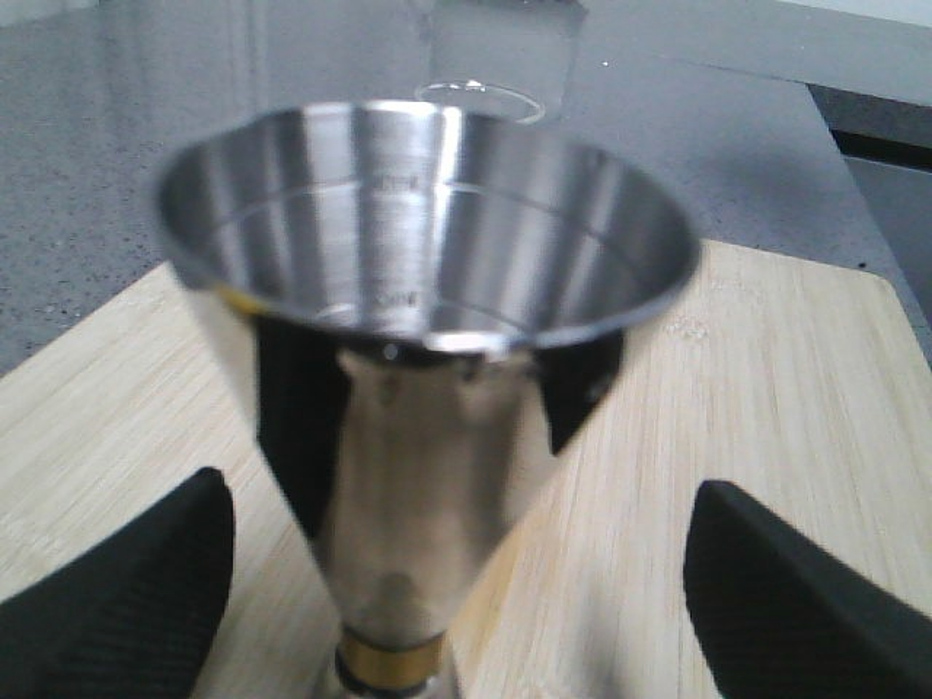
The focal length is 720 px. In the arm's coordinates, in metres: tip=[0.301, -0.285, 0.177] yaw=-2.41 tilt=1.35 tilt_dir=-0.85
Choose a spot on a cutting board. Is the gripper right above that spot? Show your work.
Cutting board: at (781, 382)
Spot straight below the gripper: (450, 633)
Error right in the image: about 0.113 m
Error up in the image: about 0.116 m
Image right, in the arm's axes = (cos(yaw), sin(yaw)) = (cos(-2.41), sin(-2.41)) = (-0.744, -0.668)
Image up, in the arm's axes = (-sin(yaw), cos(yaw)) = (0.668, -0.744)
Move = error right * image right + error up * image up = 0.113 * (-0.744, -0.668) + 0.116 * (0.668, -0.744) = (-0.007, -0.162) m
Goal = tip + move = (0.301, -0.285) + (-0.007, -0.162) = (0.294, -0.447) m
Distance to move = sqrt((-0.007)^2 + (-0.162)^2) = 0.162 m
Lined up (within 0.02 m)? 0.162 >= 0.02, so no
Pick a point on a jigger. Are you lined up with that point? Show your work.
Jigger: at (418, 277)
Spot straight below the gripper: (450, 633)
Error right in the image: about -0.010 m
Error up in the image: about 0.023 m
Image right, in the arm's axes = (cos(yaw), sin(yaw)) = (cos(-2.41), sin(-2.41)) = (-0.744, -0.668)
Image up, in the arm's axes = (-sin(yaw), cos(yaw)) = (0.668, -0.744)
Move = error right * image right + error up * image up = -0.010 * (-0.744, -0.668) + 0.023 * (0.668, -0.744) = (0.023, -0.010) m
Goal = tip + move = (0.301, -0.285) + (0.023, -0.010) = (0.324, -0.295) m
Distance to move = sqrt(0.023^2 + (-0.010)^2) = 0.025 m
Lined up (within 0.02 m)? 0.025 >= 0.02, so no
